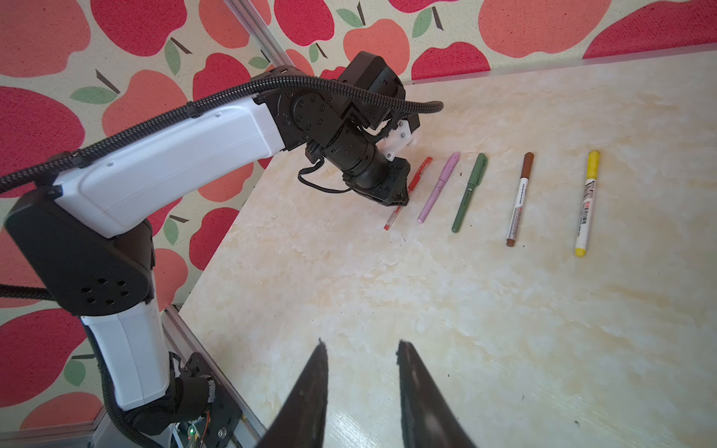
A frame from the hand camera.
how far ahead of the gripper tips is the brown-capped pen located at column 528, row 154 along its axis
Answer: 313 mm.
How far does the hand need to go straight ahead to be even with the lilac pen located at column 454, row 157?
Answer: 375 mm.
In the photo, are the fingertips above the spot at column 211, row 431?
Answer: Yes.
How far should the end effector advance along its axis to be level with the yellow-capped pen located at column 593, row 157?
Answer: 267 mm.
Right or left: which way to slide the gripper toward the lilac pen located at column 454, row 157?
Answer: Right.
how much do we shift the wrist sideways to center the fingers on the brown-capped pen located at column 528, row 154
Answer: Right by 257 mm.
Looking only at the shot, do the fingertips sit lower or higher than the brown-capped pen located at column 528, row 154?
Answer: Lower.
